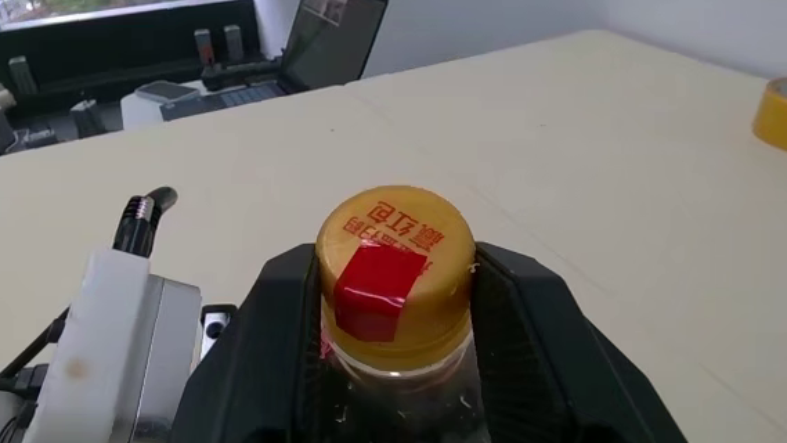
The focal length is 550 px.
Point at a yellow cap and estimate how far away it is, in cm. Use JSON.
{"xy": [396, 258], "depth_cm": 8.9}
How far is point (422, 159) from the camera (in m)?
0.466
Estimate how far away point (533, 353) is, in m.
0.067
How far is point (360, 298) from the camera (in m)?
0.085
